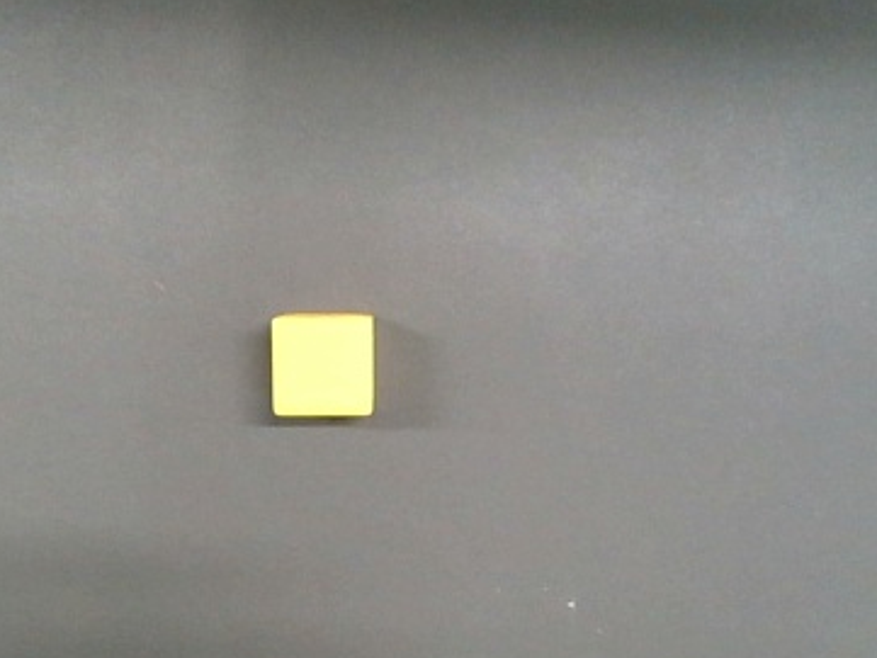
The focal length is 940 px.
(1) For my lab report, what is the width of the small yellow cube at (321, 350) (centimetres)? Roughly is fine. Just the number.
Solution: 5
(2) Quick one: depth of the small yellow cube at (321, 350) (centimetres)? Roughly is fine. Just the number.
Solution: 47
